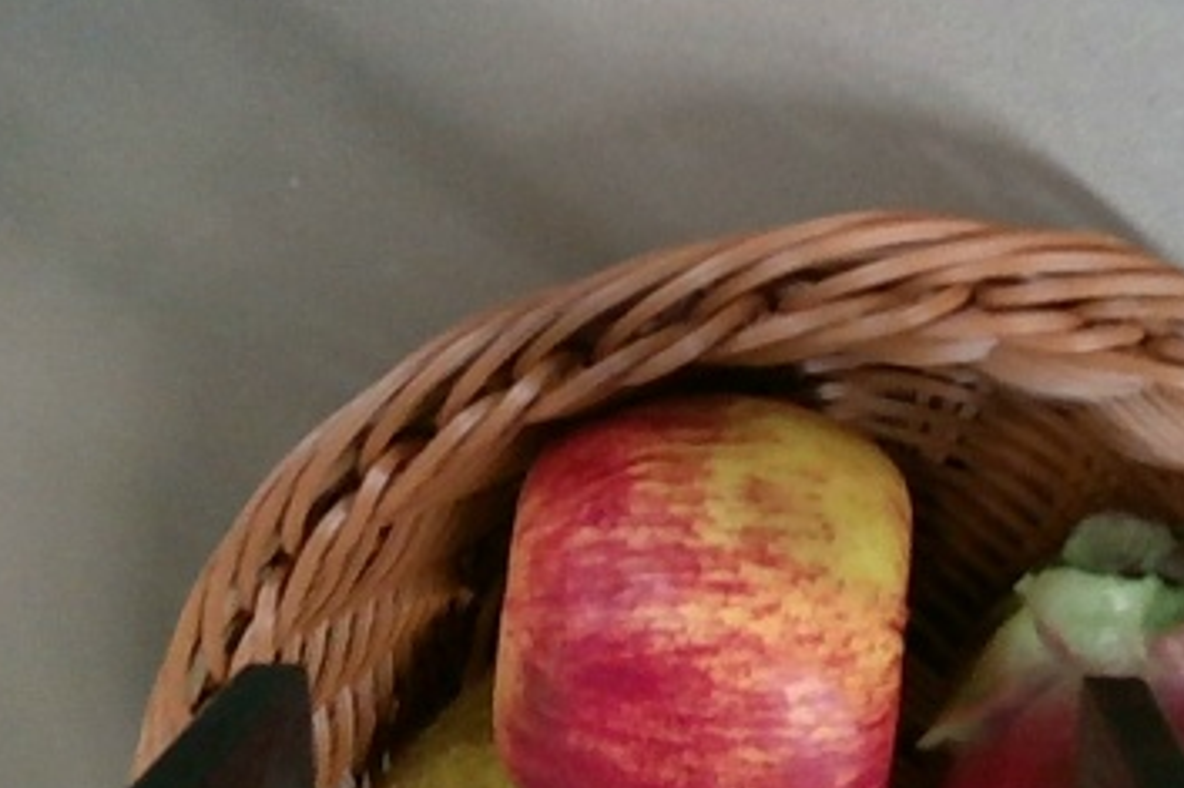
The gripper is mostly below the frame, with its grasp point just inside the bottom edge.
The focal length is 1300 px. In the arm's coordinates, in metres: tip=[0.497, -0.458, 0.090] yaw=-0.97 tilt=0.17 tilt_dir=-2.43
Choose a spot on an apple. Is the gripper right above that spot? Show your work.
Apple: pixel (702, 628)
Spot straight below the gripper: (699, 711)
Offset right in the image ≈ 0.001 m
Offset up in the image ≈ 0.010 m
Image right, in the arm's axes = (cos(yaw), sin(yaw)) = (cos(-0.97), sin(-0.97)) = (0.565, -0.825)
Image up, in the arm's axes = (-sin(yaw), cos(yaw)) = (0.825, 0.565)
Move = offset right × image right + offset up × image up = 0.001 × (0.565, -0.825) + 0.010 × (0.825, 0.565) = (0.009, 0.005) m
Goal = tip + move = (0.497, -0.458) + (0.009, 0.005) = (0.506, -0.453) m
Distance to move = √(0.009² + 0.005²) = 0.010 m
Lined up (within 0.02 m)? 0.010 < 0.02, so yes
